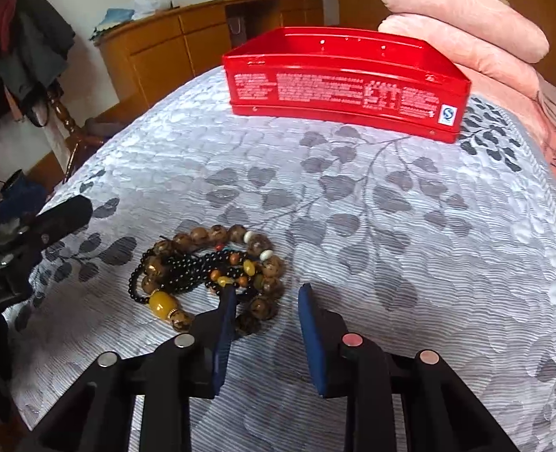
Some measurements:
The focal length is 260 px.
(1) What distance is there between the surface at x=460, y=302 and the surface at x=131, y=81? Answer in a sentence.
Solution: Measured point to point, the surface at x=460, y=302 and the surface at x=131, y=81 are 173.1 centimeters apart.
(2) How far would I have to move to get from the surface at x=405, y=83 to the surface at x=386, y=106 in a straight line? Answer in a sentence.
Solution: The Euclidean distance from the surface at x=405, y=83 to the surface at x=386, y=106 measures 3.0 centimeters.
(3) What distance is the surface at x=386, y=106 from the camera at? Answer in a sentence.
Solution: The surface at x=386, y=106 lies at roughly 20.8 centimeters from the camera.
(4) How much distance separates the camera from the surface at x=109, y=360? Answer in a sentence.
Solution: Measured from the camera, the surface at x=109, y=360 is 6.1 centimeters away.
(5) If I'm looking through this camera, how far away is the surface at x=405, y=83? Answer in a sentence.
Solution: Along the camera's viewing axis, the surface at x=405, y=83 is 18.4 centimeters out.
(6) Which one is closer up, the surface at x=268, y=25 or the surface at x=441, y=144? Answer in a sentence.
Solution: From the camera's viewpoint, the closer of the surface at x=268, y=25 and the surface at x=441, y=144 is the surface at x=441, y=144.
